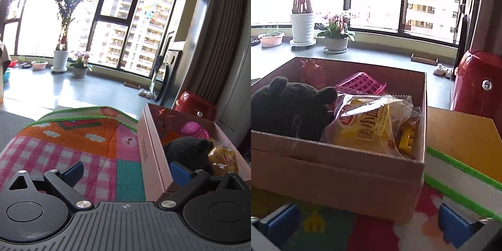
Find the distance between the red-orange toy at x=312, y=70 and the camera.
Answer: Around 323 millimeters.
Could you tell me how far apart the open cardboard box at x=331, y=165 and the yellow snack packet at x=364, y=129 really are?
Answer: Somewhere around 42 millimeters.
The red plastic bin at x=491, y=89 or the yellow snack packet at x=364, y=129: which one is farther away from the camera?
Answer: The red plastic bin is deeper.
